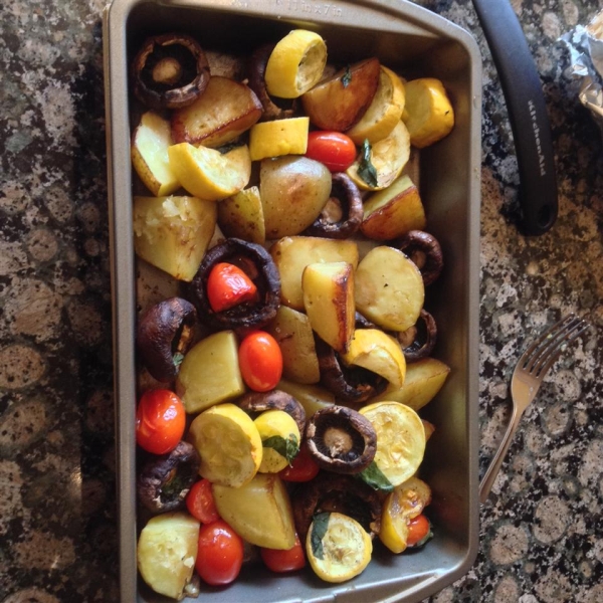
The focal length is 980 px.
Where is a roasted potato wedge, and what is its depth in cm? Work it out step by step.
Pixel: (217, 114)
Opposite edges: (172, 137), (255, 95)
Apparent size = √((255 − 172)² + (137 − 95)²) = 93 px
Real size ≈ 5.0 cm
Depth = focal length × real size / apparent size = 980 × 5.0 / 93 = 52.7 cm
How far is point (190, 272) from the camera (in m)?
0.51
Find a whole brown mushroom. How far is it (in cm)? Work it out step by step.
Pixel: (166, 336)
Opposite edges: (155, 378), (176, 297)
Apparent size = √((176 − 155)² + (378 − 297)²) = 84 px
Real size ≈ 4.1 cm
Depth = focal length × real size / apparent size = 980 × 4.1 / 84 = 47.8 cm
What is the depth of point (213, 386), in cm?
51.4
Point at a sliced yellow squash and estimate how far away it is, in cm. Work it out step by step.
Pixel: (396, 439)
Opposite edges: (387, 402), (405, 480)
Apparent size = √((405 − 387)² + (480 − 402)²) = 80 px
Real size ≈ 4.5 cm
Depth = focal length × real size / apparent size = 980 × 4.5 / 80 = 55.1 cm
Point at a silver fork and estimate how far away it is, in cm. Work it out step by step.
Pixel: (532, 384)
Opposite edges: (479, 498), (570, 314)
Apparent size = √((570 − 479)² + (498 − 314)²) = 205 px
Real size ≈ 12.7 cm
Depth = focal length × real size / apparent size = 980 × 12.7 / 205 = 60.7 cm
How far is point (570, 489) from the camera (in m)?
0.63
